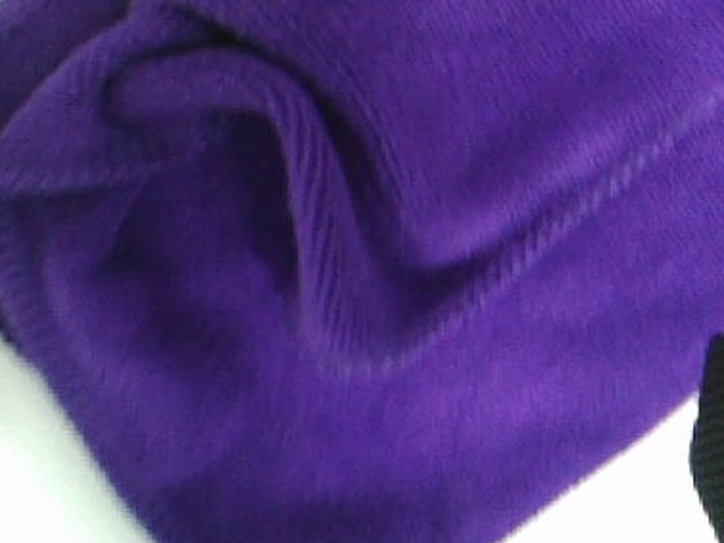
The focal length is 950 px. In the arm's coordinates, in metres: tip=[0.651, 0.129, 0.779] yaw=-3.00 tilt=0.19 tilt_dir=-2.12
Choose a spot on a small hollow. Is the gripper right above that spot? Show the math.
Small hollow: at (237, 152)
Going straight down, the gripper lands at: (297, 274)
Error right in the image ≈ -0.010 m
Error up in the image ≈ 0.020 m
Image right, in the arm's axes = (cos(yaw), sin(yaw)) = (cos(-3.00), sin(-3.00)) = (-0.990, -0.141)
Image up, in the arm's axes = (-sin(yaw), cos(yaw)) = (0.141, -0.990)
Move = error right · image right + error up · image up = -0.010 · (-0.990, -0.141) + 0.020 · (0.141, -0.990) = (0.013, -0.018) m
Target = tip + move = (0.651, 0.129) + (0.013, -0.018) = (0.664, 0.111) m
Distance to move = √(0.013² + (-0.018)²) = 0.022 m
Lined up (within 0.02 m)? 0.022 ≥ 0.02, so no
